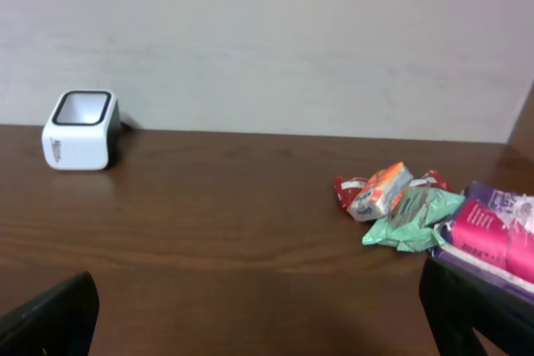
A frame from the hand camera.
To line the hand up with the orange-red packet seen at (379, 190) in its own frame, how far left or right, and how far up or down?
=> Right: 5.6 inches, then down: 3.6 inches.
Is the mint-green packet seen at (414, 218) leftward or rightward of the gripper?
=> Right.
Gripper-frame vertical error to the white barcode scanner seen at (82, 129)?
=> Down: 2.1 inches.
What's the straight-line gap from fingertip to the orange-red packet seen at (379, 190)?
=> Approximately 12.0 inches.
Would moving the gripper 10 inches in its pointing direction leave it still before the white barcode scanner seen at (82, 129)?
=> Yes.
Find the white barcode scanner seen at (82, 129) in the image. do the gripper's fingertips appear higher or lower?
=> Lower.
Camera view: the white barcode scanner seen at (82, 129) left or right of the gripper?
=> Left.
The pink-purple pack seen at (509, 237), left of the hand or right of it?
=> Right.
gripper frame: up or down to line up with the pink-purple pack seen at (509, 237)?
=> Down.
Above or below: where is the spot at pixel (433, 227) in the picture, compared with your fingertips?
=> Above.
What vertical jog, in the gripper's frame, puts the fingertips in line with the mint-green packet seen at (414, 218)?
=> Down: 4.3 inches.
